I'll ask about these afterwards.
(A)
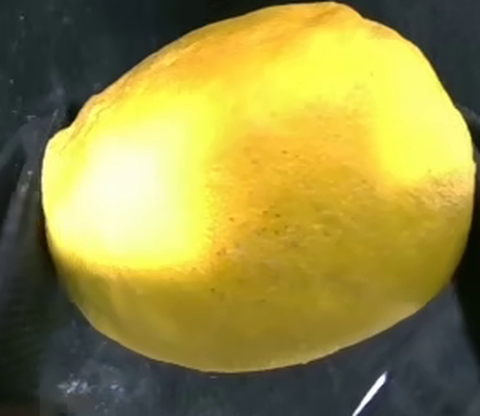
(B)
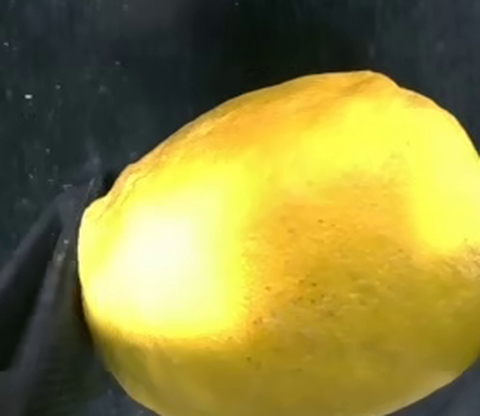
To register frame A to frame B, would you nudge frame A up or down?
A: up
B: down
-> B
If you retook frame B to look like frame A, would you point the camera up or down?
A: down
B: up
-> A
